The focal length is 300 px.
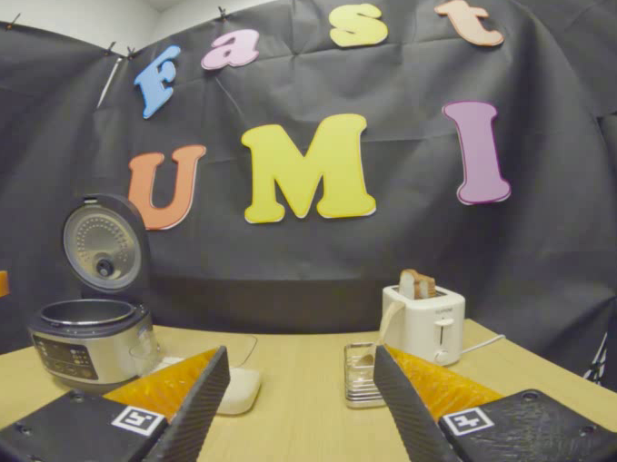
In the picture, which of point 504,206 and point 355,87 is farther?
point 355,87

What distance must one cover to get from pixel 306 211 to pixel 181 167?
464mm

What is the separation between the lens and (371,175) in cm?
72.7

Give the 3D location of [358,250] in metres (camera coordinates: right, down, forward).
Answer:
(0.124, 0.052, 0.731)

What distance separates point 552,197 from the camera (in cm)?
60.3

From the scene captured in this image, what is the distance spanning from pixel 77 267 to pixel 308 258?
0.567m

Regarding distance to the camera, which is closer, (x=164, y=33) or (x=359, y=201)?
(x=359, y=201)

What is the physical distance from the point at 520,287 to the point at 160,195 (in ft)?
3.718

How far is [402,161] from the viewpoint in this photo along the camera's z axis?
70.7 centimetres

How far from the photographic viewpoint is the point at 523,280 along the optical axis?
2.104 ft

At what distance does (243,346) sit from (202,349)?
107 mm

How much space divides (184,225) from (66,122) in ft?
2.689

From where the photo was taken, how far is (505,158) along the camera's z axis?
0.629 meters

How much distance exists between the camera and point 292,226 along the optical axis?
2.559 feet

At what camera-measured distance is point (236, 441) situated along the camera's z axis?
294 millimetres

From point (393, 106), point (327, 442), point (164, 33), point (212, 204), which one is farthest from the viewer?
point (164, 33)

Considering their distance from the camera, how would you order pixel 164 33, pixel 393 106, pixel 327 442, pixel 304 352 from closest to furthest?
pixel 327 442
pixel 304 352
pixel 393 106
pixel 164 33

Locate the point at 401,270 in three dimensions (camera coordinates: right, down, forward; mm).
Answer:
(231, 109, 710)

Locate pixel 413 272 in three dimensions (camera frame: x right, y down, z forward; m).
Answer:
(0.226, 0.098, 0.607)

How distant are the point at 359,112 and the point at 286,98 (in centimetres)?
22.7

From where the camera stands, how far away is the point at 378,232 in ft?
2.360

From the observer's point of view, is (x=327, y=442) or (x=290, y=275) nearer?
(x=327, y=442)

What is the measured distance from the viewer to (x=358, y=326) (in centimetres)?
75.1
